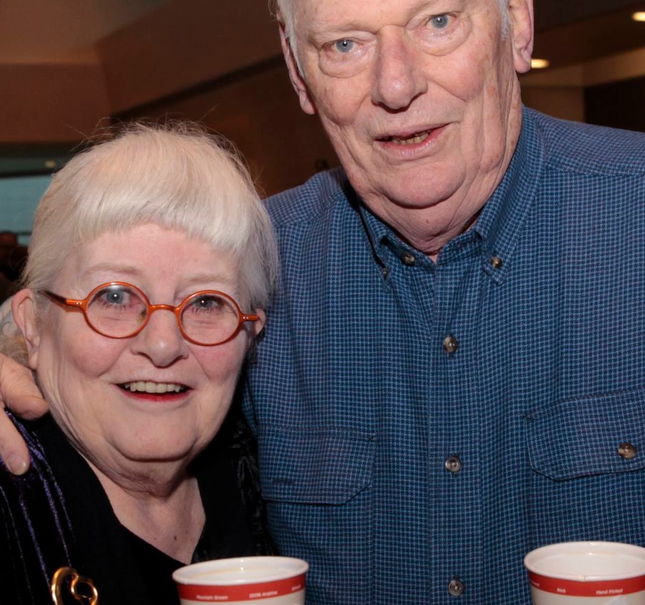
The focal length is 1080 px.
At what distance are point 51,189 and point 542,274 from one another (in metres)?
0.81

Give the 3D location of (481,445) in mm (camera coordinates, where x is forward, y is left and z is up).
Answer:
(1720, -256, -230)

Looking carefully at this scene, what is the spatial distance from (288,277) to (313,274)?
60 mm

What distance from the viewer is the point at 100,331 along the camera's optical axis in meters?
1.64

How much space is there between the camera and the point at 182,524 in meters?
1.87

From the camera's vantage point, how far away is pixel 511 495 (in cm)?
169

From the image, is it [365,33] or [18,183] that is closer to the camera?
[365,33]

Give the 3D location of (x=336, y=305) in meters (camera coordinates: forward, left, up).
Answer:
(1.92, -0.03, -0.01)

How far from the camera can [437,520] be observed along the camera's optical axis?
1706 millimetres

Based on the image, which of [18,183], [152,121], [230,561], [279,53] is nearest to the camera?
[230,561]

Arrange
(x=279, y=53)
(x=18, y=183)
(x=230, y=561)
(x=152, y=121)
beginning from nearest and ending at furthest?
(x=230, y=561), (x=152, y=121), (x=279, y=53), (x=18, y=183)

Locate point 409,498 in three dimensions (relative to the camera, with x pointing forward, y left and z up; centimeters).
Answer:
(175, -14, -32)

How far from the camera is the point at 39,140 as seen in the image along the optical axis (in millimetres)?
11999

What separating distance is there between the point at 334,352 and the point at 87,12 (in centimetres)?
1187

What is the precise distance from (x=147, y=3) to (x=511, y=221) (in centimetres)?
1253

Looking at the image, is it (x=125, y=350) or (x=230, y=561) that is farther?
(x=125, y=350)

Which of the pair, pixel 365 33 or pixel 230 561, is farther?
pixel 365 33

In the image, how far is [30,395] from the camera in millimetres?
1718

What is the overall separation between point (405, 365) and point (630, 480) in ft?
1.36

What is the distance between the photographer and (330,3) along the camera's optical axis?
174 centimetres

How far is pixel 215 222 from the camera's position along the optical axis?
1729 mm

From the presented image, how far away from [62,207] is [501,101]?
735mm

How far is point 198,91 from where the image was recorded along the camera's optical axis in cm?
1116
